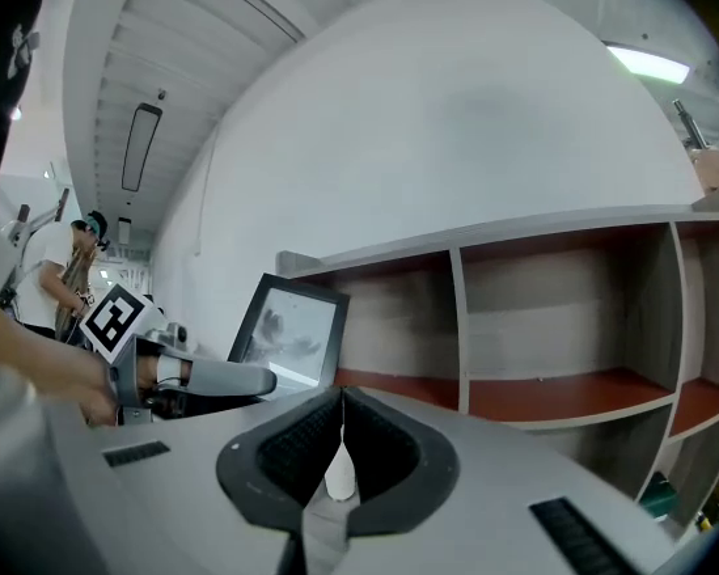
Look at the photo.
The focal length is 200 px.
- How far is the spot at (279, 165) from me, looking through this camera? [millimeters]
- 609 millimeters
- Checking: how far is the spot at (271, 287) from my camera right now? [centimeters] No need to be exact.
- 22 centimeters
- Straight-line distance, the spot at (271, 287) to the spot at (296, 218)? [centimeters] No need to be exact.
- 39 centimeters
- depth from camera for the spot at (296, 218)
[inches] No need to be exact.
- 21 inches
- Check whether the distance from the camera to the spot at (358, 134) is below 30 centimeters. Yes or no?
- No
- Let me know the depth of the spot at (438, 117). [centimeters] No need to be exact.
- 35 centimeters
